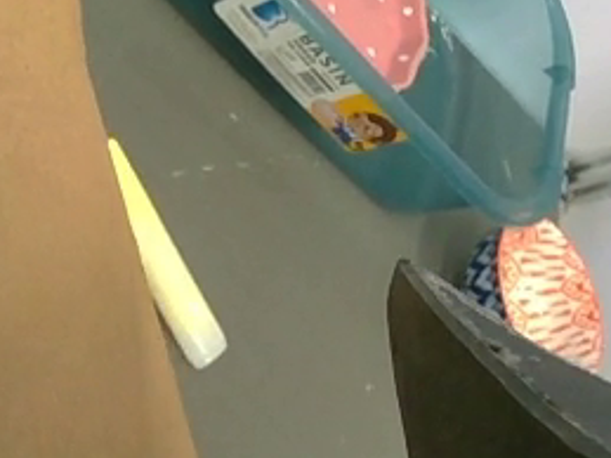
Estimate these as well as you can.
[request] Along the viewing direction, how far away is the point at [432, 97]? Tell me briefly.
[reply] I'd say 0.675 m.
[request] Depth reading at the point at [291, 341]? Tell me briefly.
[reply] It's about 0.507 m away.
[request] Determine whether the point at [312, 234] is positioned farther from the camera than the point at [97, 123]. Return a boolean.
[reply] true
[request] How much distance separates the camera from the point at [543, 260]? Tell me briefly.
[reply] Around 0.614 m.
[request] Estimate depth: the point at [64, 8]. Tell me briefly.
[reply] Roughly 0.190 m from the viewpoint.
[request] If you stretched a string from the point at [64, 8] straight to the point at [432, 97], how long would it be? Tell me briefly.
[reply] Approximately 0.508 m.
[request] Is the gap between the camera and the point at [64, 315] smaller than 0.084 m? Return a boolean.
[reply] false
